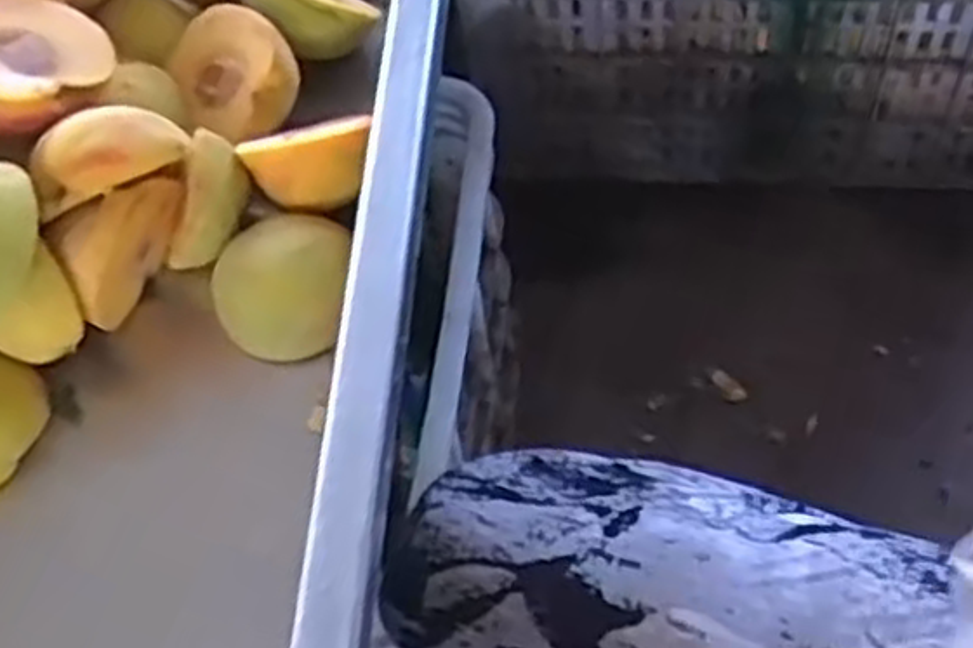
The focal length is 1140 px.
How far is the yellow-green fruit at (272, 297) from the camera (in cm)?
46.5
